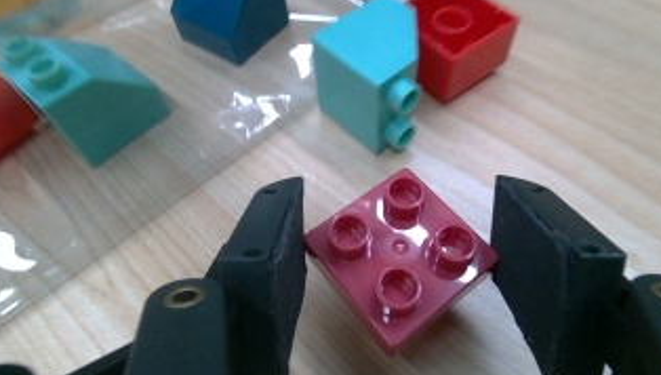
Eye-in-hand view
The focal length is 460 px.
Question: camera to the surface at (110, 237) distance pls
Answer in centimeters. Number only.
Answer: 13.8

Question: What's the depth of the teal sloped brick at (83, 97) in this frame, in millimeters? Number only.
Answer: 134

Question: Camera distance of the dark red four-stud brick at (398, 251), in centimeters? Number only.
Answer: 8.8

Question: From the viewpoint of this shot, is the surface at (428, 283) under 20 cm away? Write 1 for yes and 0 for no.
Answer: 1

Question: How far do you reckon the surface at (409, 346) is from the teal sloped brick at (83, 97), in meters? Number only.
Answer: 0.114

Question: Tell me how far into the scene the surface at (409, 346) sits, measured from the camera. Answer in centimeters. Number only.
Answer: 11.5

